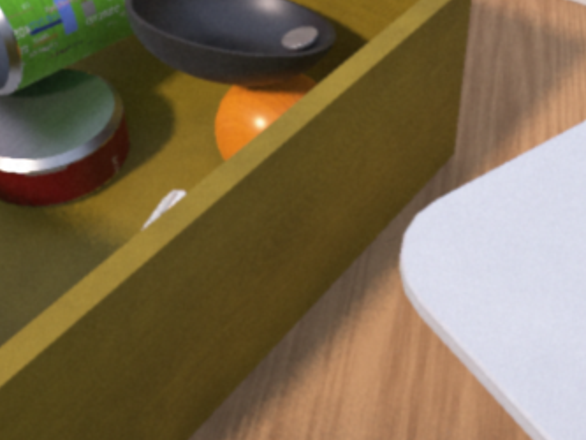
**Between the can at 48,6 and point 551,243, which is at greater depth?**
the can at 48,6

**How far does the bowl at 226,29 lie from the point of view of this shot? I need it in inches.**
19.3 inches

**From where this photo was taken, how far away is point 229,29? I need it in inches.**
19.3 inches

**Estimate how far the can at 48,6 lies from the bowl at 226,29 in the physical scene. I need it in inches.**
3.7 inches

